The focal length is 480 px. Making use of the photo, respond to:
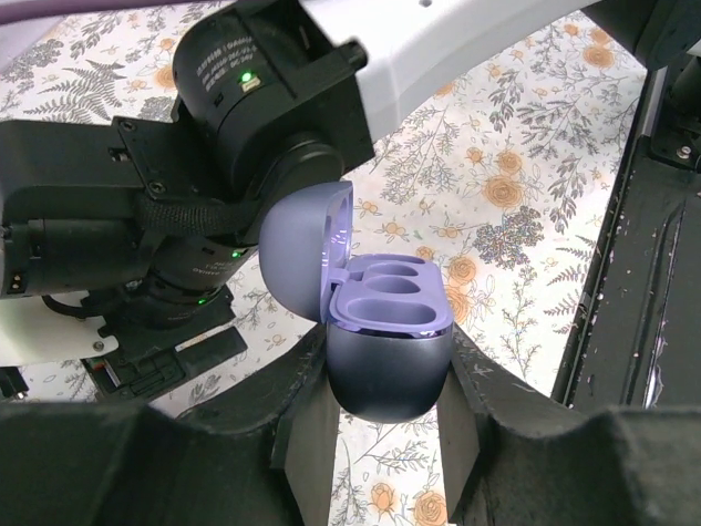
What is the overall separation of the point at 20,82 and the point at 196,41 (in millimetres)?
518

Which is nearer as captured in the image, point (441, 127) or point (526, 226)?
point (526, 226)

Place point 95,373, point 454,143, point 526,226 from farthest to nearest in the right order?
point 454,143, point 526,226, point 95,373

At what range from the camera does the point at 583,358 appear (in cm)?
41.3

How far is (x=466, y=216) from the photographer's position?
0.48 metres

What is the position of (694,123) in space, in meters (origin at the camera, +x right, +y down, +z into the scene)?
(0.399, -0.162, 0.513)

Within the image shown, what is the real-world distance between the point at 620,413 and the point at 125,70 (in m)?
0.68

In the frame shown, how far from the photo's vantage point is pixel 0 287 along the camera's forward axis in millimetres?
205

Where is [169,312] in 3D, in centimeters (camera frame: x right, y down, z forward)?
(-10.5, 2.9, 29.1)

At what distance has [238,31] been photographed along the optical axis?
0.20 meters

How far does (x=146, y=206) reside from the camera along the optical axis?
202 millimetres

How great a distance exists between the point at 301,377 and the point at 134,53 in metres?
0.64

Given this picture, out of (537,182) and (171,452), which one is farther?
(537,182)

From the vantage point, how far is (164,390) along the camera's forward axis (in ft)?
1.05

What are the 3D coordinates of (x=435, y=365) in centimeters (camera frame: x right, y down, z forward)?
(1.8, 2.1, 9.7)

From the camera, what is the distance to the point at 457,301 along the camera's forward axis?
1.457ft

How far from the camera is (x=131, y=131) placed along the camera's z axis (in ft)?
0.71

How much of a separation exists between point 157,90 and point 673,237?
1.963 feet

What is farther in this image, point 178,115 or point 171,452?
point 178,115

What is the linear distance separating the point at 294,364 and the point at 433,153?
0.46m

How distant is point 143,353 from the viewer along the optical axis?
0.975 feet

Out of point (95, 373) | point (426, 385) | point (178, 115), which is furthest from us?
point (95, 373)
